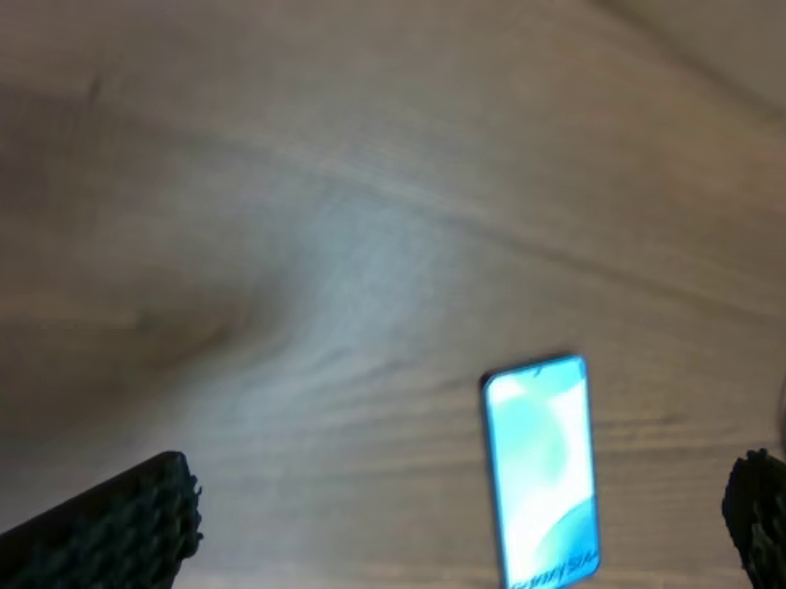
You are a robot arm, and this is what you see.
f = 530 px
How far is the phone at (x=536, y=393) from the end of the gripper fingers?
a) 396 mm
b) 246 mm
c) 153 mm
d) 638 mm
b
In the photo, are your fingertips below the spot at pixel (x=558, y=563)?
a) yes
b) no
b
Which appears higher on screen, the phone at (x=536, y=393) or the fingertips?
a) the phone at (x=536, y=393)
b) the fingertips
a
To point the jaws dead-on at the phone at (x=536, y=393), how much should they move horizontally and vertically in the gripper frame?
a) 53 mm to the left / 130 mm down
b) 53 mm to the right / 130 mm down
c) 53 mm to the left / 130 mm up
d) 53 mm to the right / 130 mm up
b
